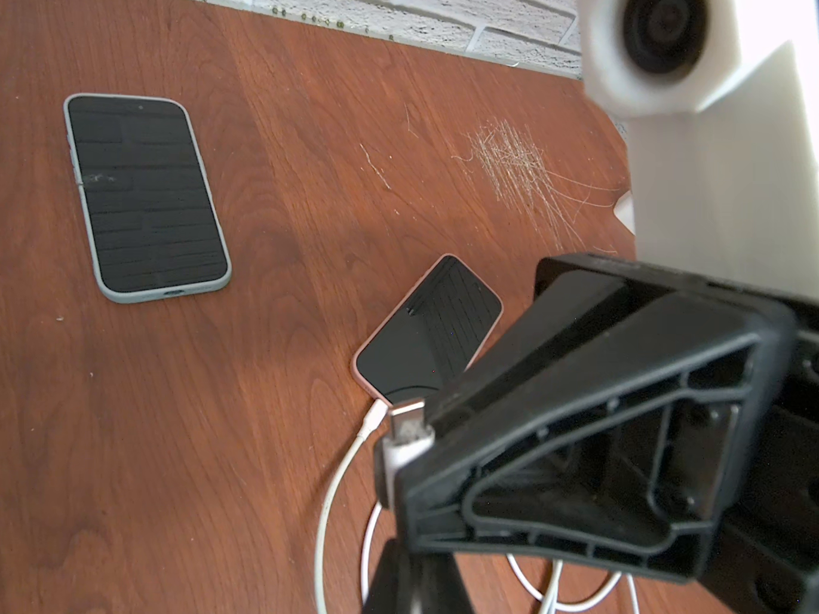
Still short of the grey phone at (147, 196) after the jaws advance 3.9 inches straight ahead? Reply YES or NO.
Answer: YES
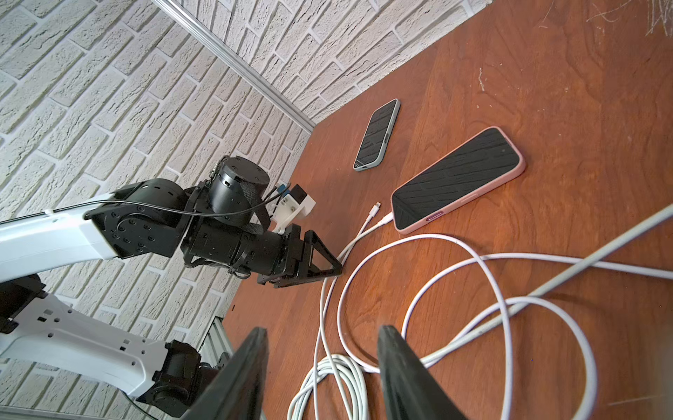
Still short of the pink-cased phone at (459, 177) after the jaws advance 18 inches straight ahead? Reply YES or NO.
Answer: NO
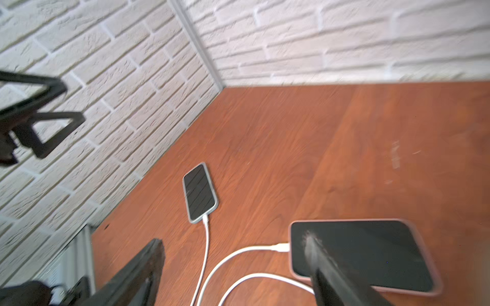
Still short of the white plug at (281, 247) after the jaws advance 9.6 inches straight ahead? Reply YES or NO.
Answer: NO
